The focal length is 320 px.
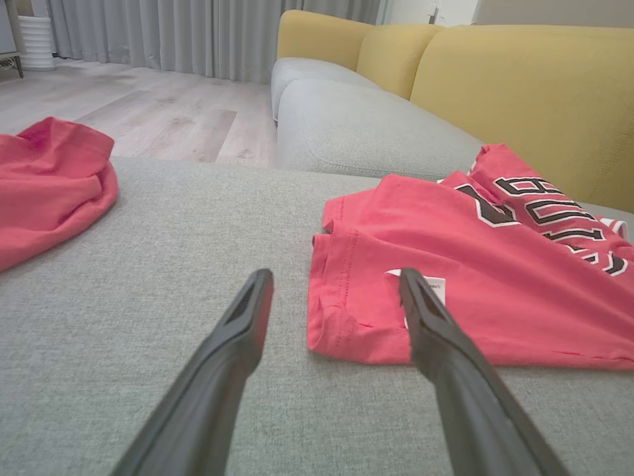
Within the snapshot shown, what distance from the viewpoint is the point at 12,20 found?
2.065m

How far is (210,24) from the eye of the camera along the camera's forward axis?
10.203 feet

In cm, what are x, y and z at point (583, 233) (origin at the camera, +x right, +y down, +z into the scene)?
(22.9, -0.4, 26.0)

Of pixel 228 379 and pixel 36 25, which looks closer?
pixel 228 379

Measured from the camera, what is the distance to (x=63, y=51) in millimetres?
3094

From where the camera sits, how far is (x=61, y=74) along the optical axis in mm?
2468

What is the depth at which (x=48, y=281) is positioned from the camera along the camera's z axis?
193 millimetres

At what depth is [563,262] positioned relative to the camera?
230 millimetres

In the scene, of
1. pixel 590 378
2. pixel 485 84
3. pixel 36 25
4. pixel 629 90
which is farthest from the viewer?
pixel 36 25

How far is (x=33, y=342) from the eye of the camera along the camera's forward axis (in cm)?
16.0

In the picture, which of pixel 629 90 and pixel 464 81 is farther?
pixel 464 81

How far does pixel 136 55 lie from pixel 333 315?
391.4 cm

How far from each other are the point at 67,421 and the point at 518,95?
1068mm

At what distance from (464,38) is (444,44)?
137 mm

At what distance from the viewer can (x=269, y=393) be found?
154 mm

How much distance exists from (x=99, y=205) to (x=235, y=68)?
3.550 metres

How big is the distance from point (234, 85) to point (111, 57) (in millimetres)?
1262

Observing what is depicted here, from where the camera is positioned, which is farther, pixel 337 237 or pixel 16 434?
pixel 337 237

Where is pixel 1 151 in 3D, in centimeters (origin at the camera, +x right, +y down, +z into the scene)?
(-22.0, -6.0, 22.9)

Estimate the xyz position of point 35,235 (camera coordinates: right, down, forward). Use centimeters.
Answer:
(-17.7, -0.1, 20.6)

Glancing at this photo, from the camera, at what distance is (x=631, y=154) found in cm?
58.9

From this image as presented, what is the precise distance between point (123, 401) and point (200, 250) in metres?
0.111

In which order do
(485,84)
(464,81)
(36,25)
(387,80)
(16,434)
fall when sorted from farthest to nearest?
(36,25)
(387,80)
(464,81)
(485,84)
(16,434)
